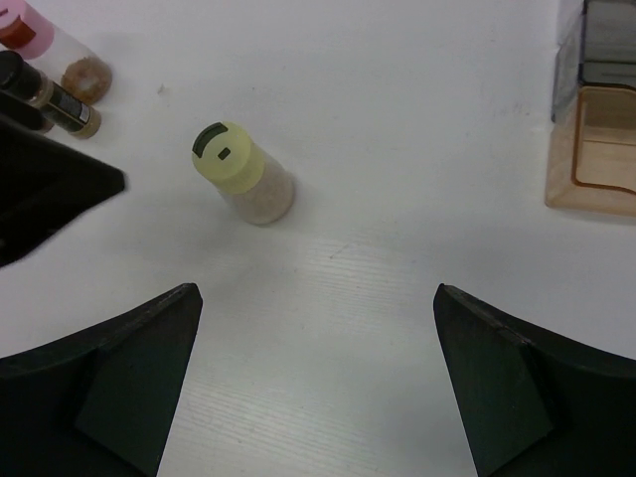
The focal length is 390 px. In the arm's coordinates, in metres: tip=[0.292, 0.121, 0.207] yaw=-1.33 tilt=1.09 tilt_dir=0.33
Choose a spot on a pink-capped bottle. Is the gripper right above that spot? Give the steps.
Pink-capped bottle: at (26, 27)
Spot straight below the gripper: (358, 313)
Error right in the image ≈ -0.291 m
Error up in the image ≈ 0.259 m
Image right, in the arm's axes = (cos(yaw), sin(yaw)) = (cos(-1.33), sin(-1.33)) = (0.238, -0.971)
Image up, in the arm's axes = (-sin(yaw), cos(yaw)) = (0.971, 0.238)
Move = error right · image right + error up · image up = -0.291 · (0.238, -0.971) + 0.259 · (0.971, 0.238) = (0.182, 0.344) m
New position = tip + move = (0.292, 0.121) + (0.182, 0.344) = (0.474, 0.465) m
Distance to move = √(0.182² + 0.344²) = 0.389 m
Lined up (within 0.02 m)? 0.389 ≥ 0.02, so no
